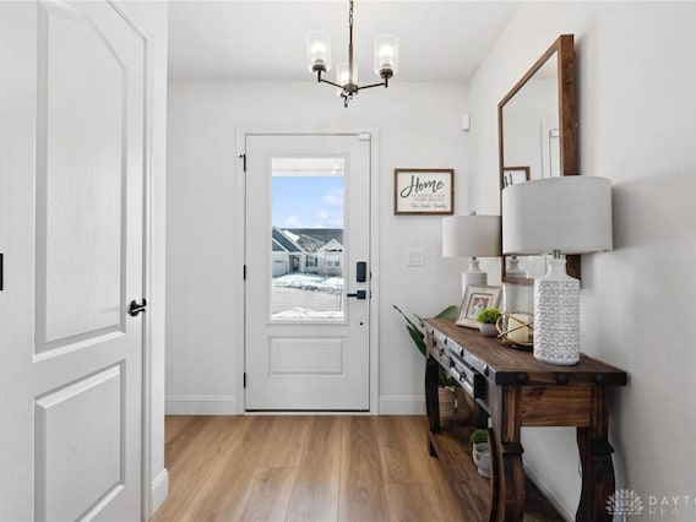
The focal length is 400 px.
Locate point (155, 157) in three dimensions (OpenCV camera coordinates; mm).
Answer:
(-896, -481, 1872)

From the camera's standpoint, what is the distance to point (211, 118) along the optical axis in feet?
10.0

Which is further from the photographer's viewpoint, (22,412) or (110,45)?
(110,45)

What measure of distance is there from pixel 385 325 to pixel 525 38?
2015 mm

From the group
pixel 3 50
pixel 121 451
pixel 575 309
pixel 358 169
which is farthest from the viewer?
pixel 358 169

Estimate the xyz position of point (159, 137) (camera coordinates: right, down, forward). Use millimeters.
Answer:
(-902, -591, 1933)

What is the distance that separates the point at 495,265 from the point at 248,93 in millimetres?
2197

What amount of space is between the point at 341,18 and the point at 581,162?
153cm

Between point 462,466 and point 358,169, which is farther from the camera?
point 358,169

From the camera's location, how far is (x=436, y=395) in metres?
2.48

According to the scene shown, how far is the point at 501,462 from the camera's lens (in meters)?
1.29

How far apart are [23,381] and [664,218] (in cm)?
190

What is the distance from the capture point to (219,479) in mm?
2116

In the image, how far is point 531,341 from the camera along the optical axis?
5.29 feet

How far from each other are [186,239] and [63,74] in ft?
6.09

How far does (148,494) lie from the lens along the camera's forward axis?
5.86 ft

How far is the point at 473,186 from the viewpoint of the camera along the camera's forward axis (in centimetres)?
293

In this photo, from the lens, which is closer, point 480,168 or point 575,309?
point 575,309

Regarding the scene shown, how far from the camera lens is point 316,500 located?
1.93 m

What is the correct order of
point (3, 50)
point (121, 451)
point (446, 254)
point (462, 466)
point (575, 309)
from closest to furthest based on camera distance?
1. point (3, 50)
2. point (575, 309)
3. point (121, 451)
4. point (462, 466)
5. point (446, 254)

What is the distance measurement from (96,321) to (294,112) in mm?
2157

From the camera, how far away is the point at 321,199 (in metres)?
3.04

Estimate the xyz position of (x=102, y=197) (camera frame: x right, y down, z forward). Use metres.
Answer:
(-0.90, -0.23, 1.48)
